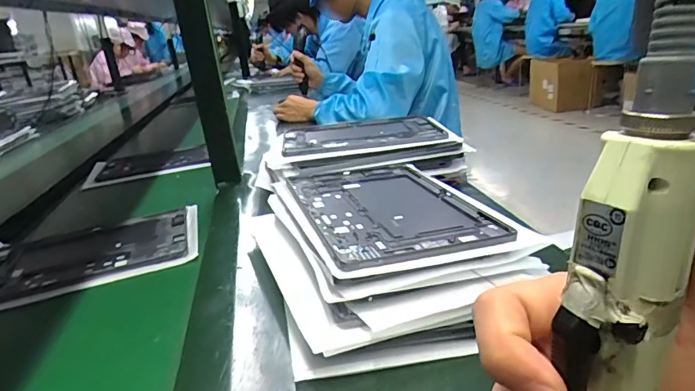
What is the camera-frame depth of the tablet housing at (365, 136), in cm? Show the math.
Opposite edges: (282, 145), (446, 129)
Physical size across the line of sight ≈ 27.8 cm
Apparent size = √((446 - 282)² + (145 - 129)²) = 165 px
Focal length ≈ 460 px
Distance from the camera = focal length × physical size / apparent size = 460 × 27.8 / 165 = 77.5 cm
